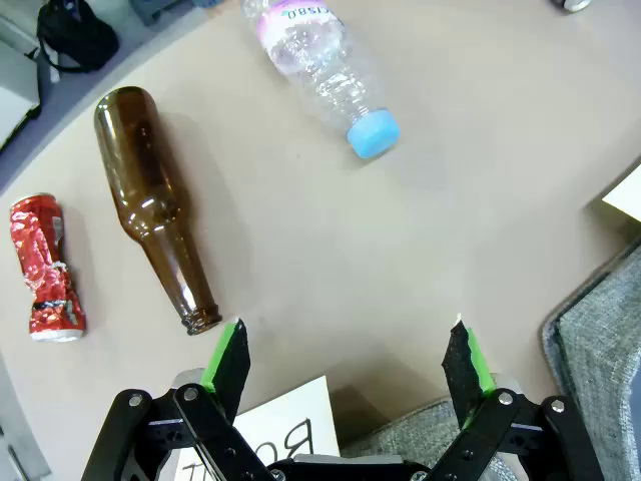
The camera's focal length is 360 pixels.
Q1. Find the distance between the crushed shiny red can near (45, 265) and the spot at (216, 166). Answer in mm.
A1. Around 149 millimetres, point to point.

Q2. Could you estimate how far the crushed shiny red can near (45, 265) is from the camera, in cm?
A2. The depth is 21.7 centimetres.

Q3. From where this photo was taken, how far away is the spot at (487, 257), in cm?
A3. 20.8 centimetres, roughly.

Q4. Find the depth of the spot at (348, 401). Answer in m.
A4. I'd say 0.213 metres.

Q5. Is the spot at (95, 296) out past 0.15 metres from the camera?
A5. Yep.

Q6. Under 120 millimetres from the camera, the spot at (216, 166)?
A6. Nope.

